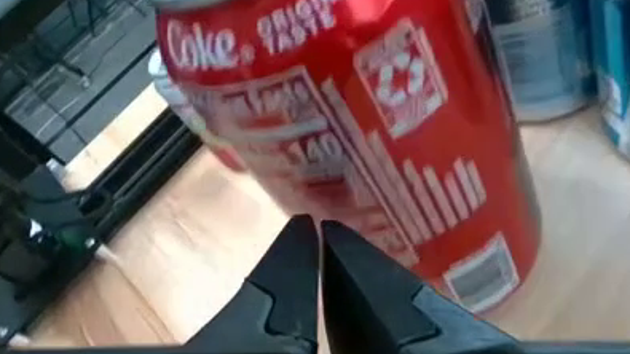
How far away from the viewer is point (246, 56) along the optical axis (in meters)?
0.095

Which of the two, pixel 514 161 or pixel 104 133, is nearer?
pixel 514 161

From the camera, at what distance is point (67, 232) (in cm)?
48.3

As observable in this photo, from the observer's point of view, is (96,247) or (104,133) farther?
(104,133)

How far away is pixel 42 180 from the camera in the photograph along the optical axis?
57.3cm

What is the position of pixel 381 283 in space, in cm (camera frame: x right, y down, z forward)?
(1.0, 1.5, 7.7)

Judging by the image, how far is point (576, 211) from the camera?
6.48 inches

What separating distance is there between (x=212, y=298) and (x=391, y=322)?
35.5 centimetres

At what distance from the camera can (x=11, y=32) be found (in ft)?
2.392

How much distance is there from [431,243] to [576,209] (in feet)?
0.206

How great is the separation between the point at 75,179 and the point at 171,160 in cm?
15.7

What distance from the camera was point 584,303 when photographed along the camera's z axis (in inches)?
5.84

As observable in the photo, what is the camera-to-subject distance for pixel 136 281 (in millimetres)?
449

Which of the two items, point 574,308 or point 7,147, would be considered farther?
point 7,147

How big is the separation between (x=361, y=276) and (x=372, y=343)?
1.1cm

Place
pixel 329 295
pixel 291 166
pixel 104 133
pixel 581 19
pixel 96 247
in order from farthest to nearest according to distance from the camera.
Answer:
1. pixel 104 133
2. pixel 96 247
3. pixel 581 19
4. pixel 291 166
5. pixel 329 295

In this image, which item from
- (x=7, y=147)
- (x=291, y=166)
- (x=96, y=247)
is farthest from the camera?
(x=7, y=147)

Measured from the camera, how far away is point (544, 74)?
17.1 centimetres

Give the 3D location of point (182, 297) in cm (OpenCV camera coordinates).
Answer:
(-10.7, 9.6, 41.5)

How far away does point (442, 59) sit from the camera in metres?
0.103

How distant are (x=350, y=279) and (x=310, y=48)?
0.041m

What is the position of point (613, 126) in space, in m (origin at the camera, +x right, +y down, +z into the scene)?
(0.090, -0.015, 0.161)

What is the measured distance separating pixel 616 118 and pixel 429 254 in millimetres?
74
